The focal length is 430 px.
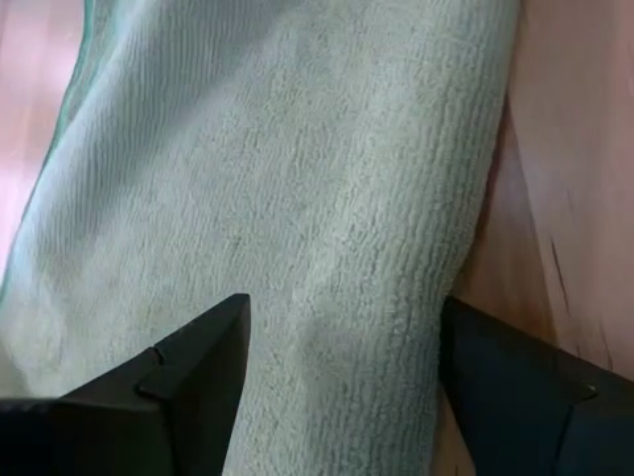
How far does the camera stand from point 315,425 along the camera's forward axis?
0.105 m

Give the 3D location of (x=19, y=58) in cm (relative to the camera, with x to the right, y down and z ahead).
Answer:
(-15.0, -9.0, 21.1)

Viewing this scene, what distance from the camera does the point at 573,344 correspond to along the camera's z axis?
0.088 m

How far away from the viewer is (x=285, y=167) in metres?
0.127

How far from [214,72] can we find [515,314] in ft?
0.392

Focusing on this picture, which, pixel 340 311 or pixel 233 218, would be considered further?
pixel 233 218

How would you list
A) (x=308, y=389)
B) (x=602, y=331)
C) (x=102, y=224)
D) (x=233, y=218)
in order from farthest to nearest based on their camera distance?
(x=102, y=224), (x=233, y=218), (x=308, y=389), (x=602, y=331)

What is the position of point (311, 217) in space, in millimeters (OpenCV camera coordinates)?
(-2, -6, 119)

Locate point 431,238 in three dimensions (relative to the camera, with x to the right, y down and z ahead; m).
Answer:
(0.027, 0.000, 0.101)

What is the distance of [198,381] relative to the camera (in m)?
0.067

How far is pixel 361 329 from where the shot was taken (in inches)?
4.03

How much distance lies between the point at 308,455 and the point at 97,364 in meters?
0.085

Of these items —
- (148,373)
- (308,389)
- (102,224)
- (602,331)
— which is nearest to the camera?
(148,373)

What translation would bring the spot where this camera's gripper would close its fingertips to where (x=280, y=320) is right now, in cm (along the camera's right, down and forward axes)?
(-1.8, 0.3, 0.7)

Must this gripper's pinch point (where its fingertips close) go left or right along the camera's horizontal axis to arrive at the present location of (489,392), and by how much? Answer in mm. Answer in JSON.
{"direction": "right", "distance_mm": 24}

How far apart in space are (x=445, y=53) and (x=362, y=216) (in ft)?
0.148

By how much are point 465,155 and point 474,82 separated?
0.059 feet

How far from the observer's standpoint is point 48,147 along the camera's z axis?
0.184m

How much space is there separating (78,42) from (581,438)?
0.226m

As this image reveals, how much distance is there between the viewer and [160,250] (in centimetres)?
14.2

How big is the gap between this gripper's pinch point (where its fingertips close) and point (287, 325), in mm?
17

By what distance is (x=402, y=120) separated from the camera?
10.9cm

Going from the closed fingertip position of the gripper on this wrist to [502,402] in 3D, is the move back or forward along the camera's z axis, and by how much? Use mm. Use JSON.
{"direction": "back", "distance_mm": 34}

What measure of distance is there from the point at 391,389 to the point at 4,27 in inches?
10.54

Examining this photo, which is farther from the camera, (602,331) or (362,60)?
(362,60)

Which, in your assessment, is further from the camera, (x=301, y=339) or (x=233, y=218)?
(x=233, y=218)

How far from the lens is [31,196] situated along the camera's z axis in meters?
0.175
